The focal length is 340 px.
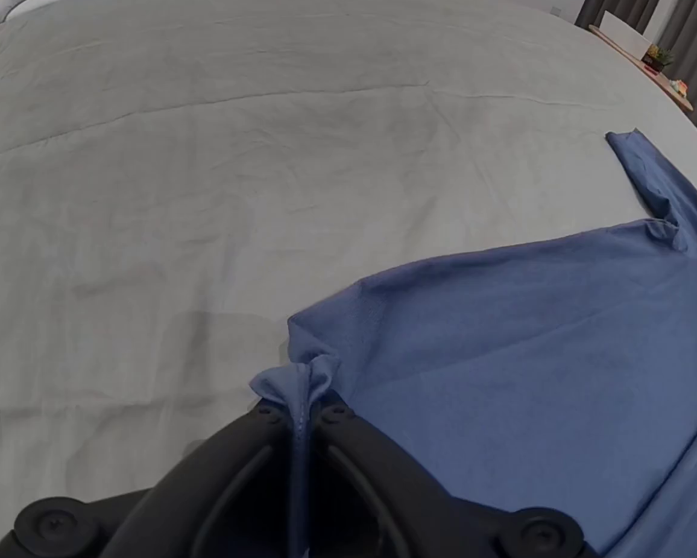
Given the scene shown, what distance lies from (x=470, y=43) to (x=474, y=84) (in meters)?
0.143

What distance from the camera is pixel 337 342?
154 mm

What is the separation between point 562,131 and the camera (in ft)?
1.000

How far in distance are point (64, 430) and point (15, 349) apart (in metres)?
0.054

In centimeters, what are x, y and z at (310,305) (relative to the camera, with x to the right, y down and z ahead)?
(-1.8, 1.3, 16.4)

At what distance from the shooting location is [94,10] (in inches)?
13.01

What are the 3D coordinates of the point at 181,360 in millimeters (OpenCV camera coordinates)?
(-74, 38, 140)

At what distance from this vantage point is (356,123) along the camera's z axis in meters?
0.237

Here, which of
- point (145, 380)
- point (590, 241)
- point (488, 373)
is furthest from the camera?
point (590, 241)

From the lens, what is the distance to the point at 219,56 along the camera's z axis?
0.263 metres

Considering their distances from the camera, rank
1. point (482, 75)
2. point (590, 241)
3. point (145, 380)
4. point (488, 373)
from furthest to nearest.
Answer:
point (482, 75), point (590, 241), point (488, 373), point (145, 380)

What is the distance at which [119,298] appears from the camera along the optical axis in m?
0.145

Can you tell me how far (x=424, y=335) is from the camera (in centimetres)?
16.9

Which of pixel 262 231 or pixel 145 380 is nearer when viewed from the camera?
pixel 145 380

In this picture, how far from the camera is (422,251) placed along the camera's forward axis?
19.2 centimetres

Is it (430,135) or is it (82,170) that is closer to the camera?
(82,170)

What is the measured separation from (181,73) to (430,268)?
26.8 cm

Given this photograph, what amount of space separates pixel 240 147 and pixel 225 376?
0.147 metres

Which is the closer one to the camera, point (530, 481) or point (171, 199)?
point (530, 481)

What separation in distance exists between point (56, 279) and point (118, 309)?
0.047 m

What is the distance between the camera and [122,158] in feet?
0.609

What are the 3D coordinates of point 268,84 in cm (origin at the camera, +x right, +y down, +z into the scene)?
(-6.3, -16.2, 24.7)

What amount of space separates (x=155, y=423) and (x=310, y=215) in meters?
0.134
